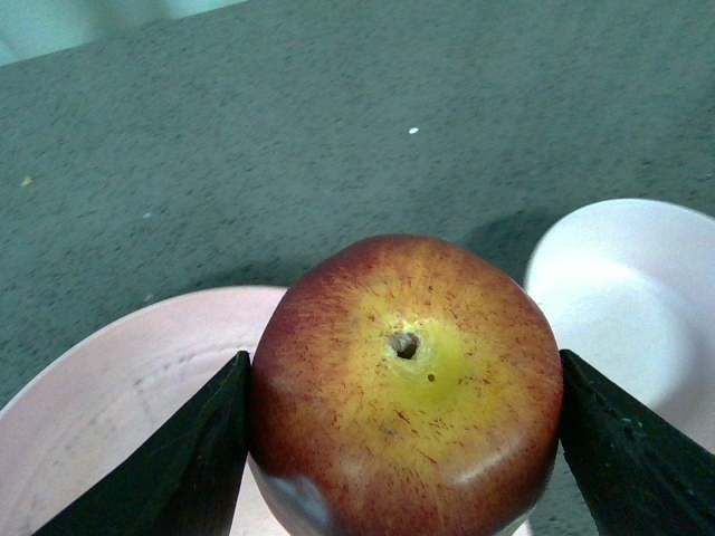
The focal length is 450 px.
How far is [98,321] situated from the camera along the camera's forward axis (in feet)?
0.75

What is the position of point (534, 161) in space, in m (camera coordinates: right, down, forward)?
(0.112, -0.071, 0.279)

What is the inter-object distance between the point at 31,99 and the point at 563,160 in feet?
1.18

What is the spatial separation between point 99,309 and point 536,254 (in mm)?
217

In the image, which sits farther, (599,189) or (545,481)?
(599,189)

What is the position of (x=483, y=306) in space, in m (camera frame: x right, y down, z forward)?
(0.026, 0.007, 0.091)

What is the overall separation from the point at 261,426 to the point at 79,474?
0.15 metres

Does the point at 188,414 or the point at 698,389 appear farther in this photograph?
the point at 698,389

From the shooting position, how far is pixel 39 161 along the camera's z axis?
280 millimetres

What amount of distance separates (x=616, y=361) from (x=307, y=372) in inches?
7.55

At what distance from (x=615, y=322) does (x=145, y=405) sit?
0.762 ft

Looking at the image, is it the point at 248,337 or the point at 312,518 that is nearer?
the point at 312,518

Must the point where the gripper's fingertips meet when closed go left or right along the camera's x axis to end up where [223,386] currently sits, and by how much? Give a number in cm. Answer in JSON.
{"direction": "left", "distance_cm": 3.4}

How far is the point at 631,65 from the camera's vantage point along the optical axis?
1.054 ft

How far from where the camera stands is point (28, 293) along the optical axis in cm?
23.6

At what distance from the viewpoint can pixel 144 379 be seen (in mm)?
205

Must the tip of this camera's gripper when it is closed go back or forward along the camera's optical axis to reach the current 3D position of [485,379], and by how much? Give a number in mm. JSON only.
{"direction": "back", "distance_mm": 19}

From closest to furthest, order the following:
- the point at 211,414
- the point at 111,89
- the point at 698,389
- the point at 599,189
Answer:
the point at 211,414, the point at 698,389, the point at 599,189, the point at 111,89

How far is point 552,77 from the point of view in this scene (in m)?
0.32

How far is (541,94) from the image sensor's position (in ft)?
1.01

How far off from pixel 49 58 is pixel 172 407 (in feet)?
0.96

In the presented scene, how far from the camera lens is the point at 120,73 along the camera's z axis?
1.051 feet

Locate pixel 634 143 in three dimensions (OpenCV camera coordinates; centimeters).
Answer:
(17.9, -8.5, 28.6)

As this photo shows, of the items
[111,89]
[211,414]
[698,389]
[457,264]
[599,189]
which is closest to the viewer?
[211,414]

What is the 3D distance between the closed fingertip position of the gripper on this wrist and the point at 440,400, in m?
0.02

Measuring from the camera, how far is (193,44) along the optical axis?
336mm

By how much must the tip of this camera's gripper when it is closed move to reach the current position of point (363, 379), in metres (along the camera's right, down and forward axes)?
(-0.008, -0.002, -0.019)
